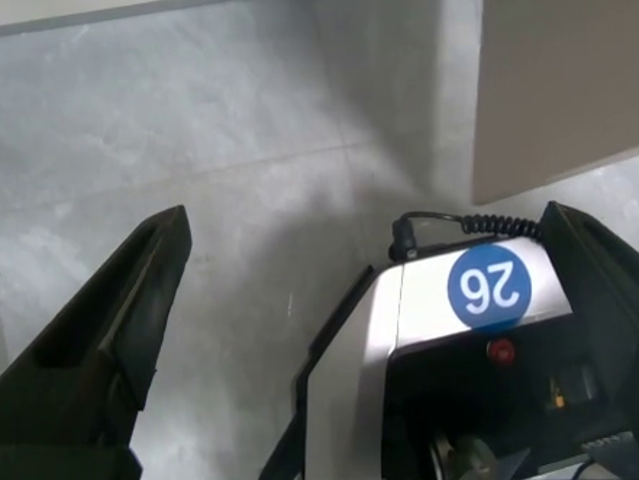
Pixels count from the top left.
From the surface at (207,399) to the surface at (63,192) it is 15.4 inches.
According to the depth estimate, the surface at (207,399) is 29.4 inches from the camera.
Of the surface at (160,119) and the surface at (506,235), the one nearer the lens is the surface at (506,235).
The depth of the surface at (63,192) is 28.9 inches.
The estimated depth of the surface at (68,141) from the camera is 29.0 inches.
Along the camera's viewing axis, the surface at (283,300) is 29.9 inches out.
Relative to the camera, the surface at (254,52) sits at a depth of 30.3 inches.
